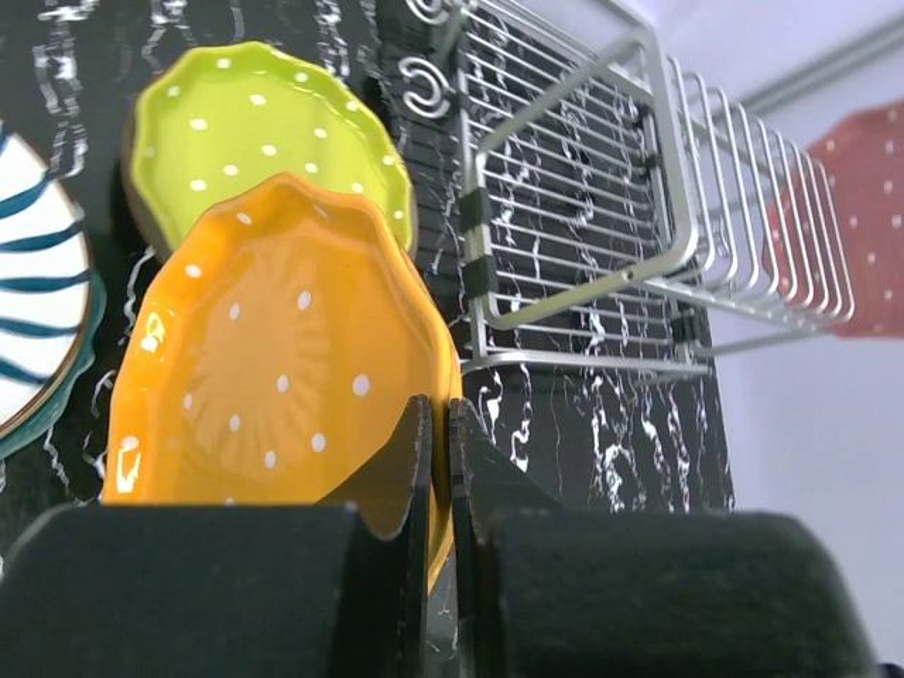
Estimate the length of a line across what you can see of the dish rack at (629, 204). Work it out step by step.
Actual span ≈ 26.8 cm
Edge pixels: (459, 206), (787, 140)
Span in pixels = √((787 - 459)² + (206 - 140)²) = 335 px
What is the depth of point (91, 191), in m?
0.341
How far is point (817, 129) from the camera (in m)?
0.725
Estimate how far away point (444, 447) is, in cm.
10.7
